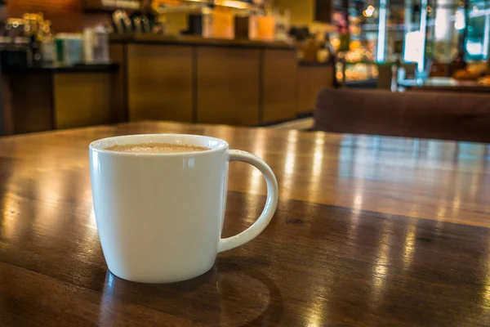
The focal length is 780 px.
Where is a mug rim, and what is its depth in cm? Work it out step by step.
Location: (100, 150)
Opposite edges: (88, 146), (229, 145)
Size in pixels = √((229 − 88)² + (146 − 145)²) = 141 px
True size ≈ 9.1 cm
Depth = focal length × true size ÷ size in pixels = 780 × 9.1 ÷ 141 = 50.3 cm
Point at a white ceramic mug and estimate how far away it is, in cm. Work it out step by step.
Location: (167, 206)
Opposite edges: (95, 216), (277, 191)
Size in pixels = √((277 − 95)² + (216 − 191)²) = 184 px
True size ≈ 11.7 cm
Depth = focal length × true size ÷ size in pixels = 780 × 11.7 ÷ 184 = 49.6 cm
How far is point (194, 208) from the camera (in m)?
0.496
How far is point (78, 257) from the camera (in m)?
0.516
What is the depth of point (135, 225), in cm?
49.4
